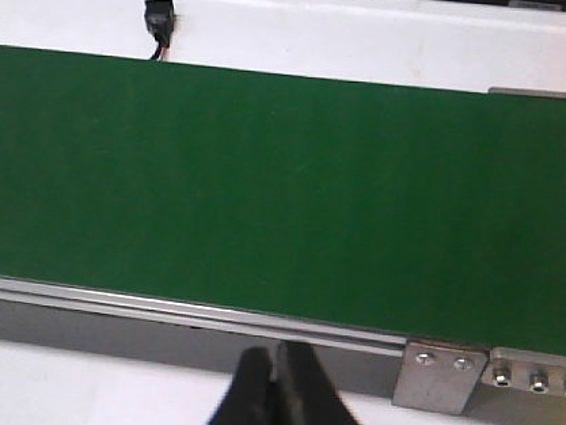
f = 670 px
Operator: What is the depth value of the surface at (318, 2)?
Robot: 0.521 metres
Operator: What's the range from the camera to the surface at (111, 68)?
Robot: 0.378 metres
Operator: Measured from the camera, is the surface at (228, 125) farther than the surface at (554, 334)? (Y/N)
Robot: Y
